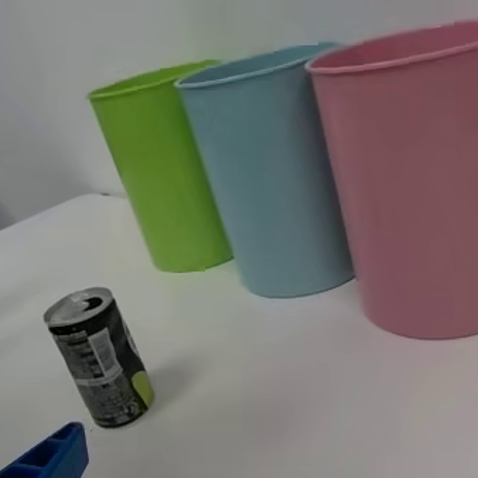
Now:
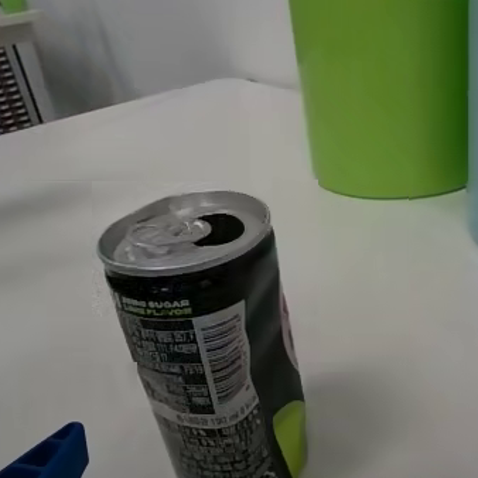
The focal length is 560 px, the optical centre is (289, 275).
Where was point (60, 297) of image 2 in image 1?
[4, 367]
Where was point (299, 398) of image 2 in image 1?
[142, 369]
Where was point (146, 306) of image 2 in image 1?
[68, 336]
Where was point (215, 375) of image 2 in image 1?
[101, 359]
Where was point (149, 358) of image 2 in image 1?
[72, 358]
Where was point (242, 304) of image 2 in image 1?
[106, 329]
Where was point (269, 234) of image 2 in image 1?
[112, 300]
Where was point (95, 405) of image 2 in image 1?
[44, 408]
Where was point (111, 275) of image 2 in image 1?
[52, 328]
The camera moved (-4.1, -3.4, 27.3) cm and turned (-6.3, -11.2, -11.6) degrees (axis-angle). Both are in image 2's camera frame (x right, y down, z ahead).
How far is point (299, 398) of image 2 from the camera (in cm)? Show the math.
Match in image 1: (142, 369)
Lens distortion: small
Corrected for the turn = (142, 369) rotated by (6.3, 11.2, 11.6) degrees = (246, 286)
Disparity in y = 286 − 398 = -112 px
Pixels from centre = 286 − 275 = 11 px
Depth = (focal length × move down − pixels from centre × move ahead) / disparity = (560 × (-3.4) − 11 × 27.3) / (-112) = (-1904 − 300.3) / (-112) = -2204.3 / (-112) = 19.7 cm
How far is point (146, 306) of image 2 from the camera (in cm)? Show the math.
Match in image 1: (68, 336)
Lens distortion: small
Corrected for the turn = (68, 336) rotated by (6.3, 11.2, 11.6) degrees = (185, 240)
Disparity in y = 240 − 306 = -66 px
Pixels from centre = 240 − 275 = -35 px
Depth = (focal length × move down − pixels from centre × move ahead) / disparity = (560 × (-3.4) − (-35) × 27.3) / (-66) = (-1904 − (-955.5)) / (-66) = -948.5 / (-66) = 14.4 cm
